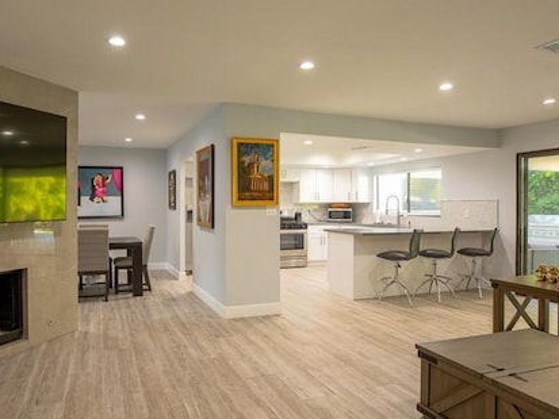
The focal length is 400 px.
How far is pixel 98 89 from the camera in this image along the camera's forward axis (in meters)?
3.73

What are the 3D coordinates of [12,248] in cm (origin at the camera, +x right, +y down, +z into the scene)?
(-230, 33, 311)

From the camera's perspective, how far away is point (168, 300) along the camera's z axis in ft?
17.0

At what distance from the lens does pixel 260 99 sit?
4365mm

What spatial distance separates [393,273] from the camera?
595 centimetres

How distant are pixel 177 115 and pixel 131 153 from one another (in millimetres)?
2930

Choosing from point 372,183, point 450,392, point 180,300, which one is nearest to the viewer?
point 450,392

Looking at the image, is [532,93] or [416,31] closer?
[416,31]

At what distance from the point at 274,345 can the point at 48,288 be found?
218 cm

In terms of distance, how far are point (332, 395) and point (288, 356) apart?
729mm

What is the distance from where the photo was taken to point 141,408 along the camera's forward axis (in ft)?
7.89

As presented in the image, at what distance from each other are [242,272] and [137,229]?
12.6 feet

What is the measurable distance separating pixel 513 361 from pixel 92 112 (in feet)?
15.4

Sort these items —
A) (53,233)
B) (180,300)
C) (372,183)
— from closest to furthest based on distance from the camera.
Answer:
1. (53,233)
2. (180,300)
3. (372,183)

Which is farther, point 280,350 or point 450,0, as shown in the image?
point 280,350

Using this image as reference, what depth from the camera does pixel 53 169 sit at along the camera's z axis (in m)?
3.38

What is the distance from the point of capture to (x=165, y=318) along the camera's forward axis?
173 inches

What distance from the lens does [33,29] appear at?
94.6 inches

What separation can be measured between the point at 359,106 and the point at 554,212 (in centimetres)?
331

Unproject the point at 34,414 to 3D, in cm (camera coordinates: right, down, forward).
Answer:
(-151, 126, 225)

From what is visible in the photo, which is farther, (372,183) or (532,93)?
(372,183)

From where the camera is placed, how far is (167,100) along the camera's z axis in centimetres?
424

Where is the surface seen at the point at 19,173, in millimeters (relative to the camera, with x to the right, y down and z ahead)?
(-2175, -300, 3034)
